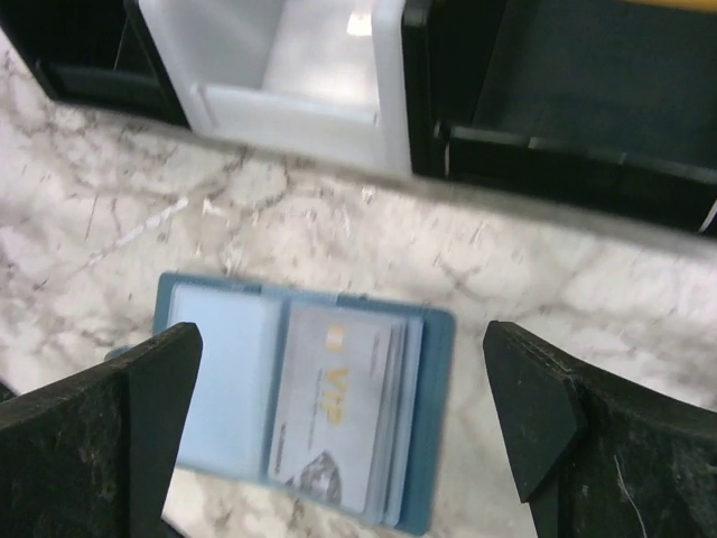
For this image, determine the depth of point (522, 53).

21.3 cm

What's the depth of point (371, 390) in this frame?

22.0 cm

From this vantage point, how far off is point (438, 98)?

17.5 cm

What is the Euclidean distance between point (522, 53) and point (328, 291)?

14.2 cm

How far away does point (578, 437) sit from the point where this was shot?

8.8 cm

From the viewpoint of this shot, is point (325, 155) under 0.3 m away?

yes

